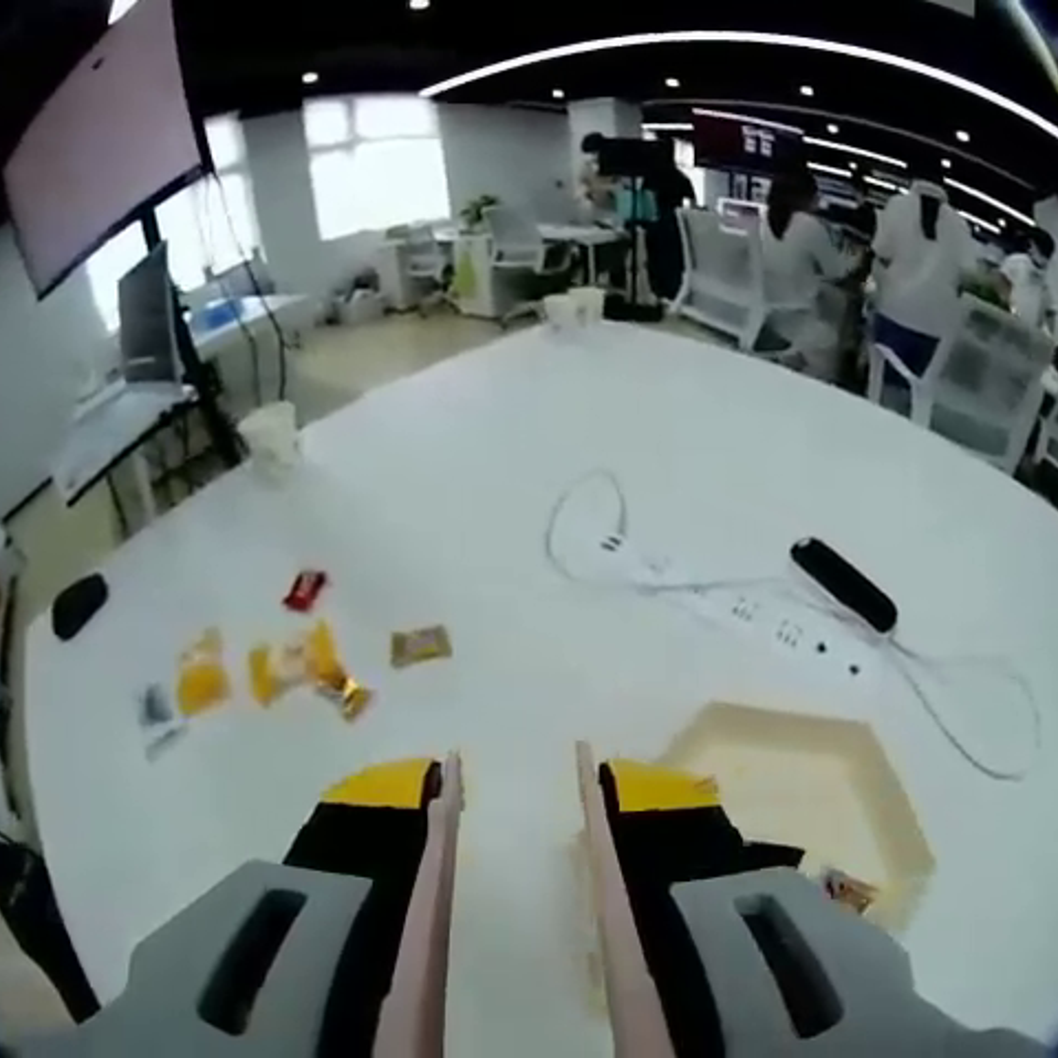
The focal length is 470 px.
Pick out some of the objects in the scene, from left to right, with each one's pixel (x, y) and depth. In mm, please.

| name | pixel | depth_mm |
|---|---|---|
| yellow snack packet | [203, 682] | 295 |
| white paper cup | [270, 433] | 476 |
| yellow snack packet | [274, 668] | 319 |
| yellow snack packet | [327, 671] | 317 |
| white office chair | [426, 261] | 3703 |
| green potted plant | [472, 217] | 3201 |
| white office chair | [519, 247] | 3013 |
| white paper cup | [560, 311] | 788 |
| white paper cup | [589, 303] | 809 |
| white office chair | [721, 283] | 1488 |
| white power strip | [823, 649] | 300 |

